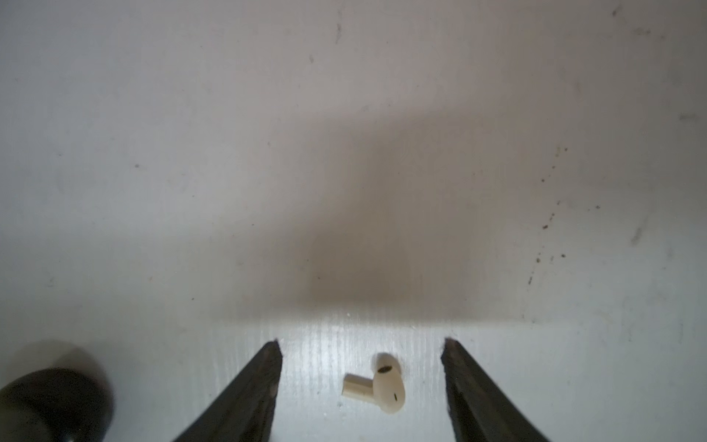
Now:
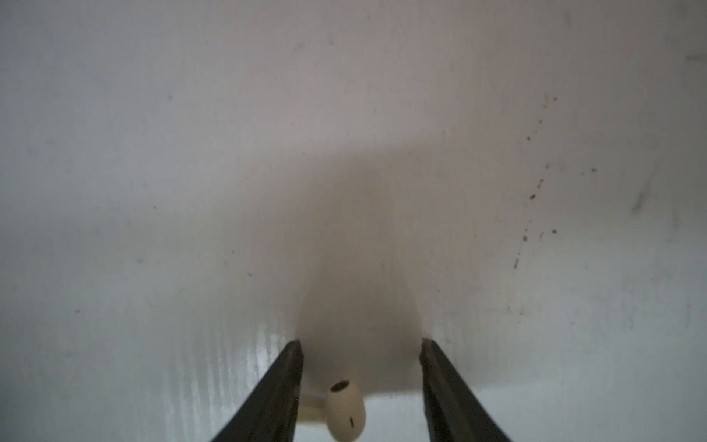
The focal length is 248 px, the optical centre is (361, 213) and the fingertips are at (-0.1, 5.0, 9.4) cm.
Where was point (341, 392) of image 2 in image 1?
[386, 373]
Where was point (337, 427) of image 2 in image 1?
[384, 400]
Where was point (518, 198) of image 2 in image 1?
[533, 227]
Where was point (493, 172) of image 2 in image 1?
[512, 207]
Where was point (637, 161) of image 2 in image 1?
[636, 201]
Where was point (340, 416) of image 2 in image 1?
[386, 391]
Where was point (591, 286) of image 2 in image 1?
[595, 303]
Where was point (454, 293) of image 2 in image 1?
[477, 302]
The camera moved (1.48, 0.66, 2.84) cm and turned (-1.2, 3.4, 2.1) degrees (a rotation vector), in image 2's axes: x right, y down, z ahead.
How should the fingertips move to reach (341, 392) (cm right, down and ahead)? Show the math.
In image 1: (386, 373)
Lens distortion: small
Without the rotation = (386, 373) rotated by (1.2, -3.4, -2.1) degrees = (377, 364)
Shift in x = 377 − 341 = 36 px
Pixels from centre = 377 − 361 = 16 px
Depth = (focal length × move right − pixels from centre × move ahead) ÷ shift = (248 × 1.48 − 16 × 2.84) ÷ 36 = (367.04 − 45.44) ÷ 36 = 321.6 ÷ 36 = 8.9 cm
Right of the camera ≈ -0.7 cm
Down from the camera ≈ 6.0 cm
Offset = (right, down, depth) − fingertips = (-0.7, 6.0, 8.9) − (-0.1, 5.0, 9.4) = (-0.6, 1.0, -0.5) cm
Between the fingers? yes
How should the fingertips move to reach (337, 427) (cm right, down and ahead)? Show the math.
In image 1: (384, 400)
Lens distortion: small
Without the rotation = (384, 400) rotated by (1.2, -3.4, -2.1) degrees = (376, 390)
Shift in x = 376 − 337 = 39 px
Pixels from centre = 376 − 361 = 15 px
Depth = (focal length × move right − pixels from centre × move ahead) ÷ shift = (248 × 1.48 − 15 × 2.84) ÷ 39 = (367.04 − 42.6) ÷ 39 = 324.44 ÷ 39 = 8.3 cm
Right of the camera ≈ -0.8 cm
Down from the camera ≈ 6.7 cm
Offset = (right, down, depth) − fingertips = (-0.8, 6.7, 8.3) − (-0.1, 5.0, 9.4) = (-0.7, 1.7, -1.1) cm
Between the fingers? yes
